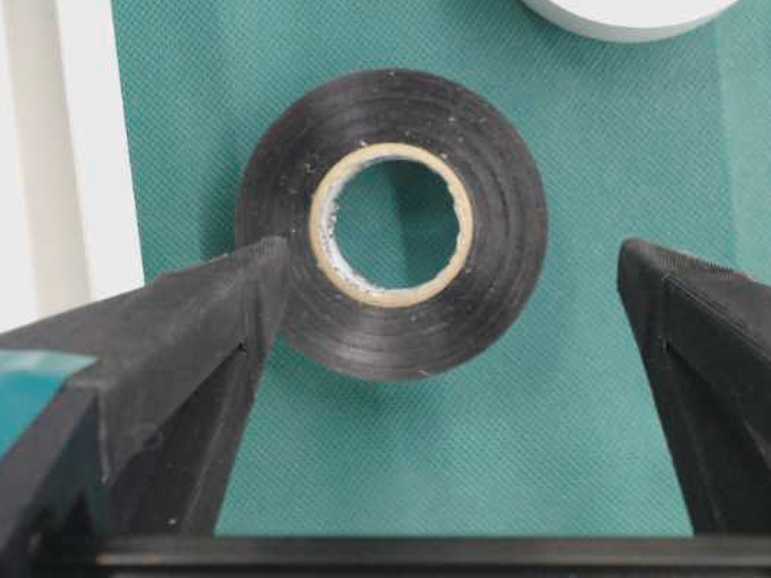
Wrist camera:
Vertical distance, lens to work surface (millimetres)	222
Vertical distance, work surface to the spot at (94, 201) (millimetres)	43
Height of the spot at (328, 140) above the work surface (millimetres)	18
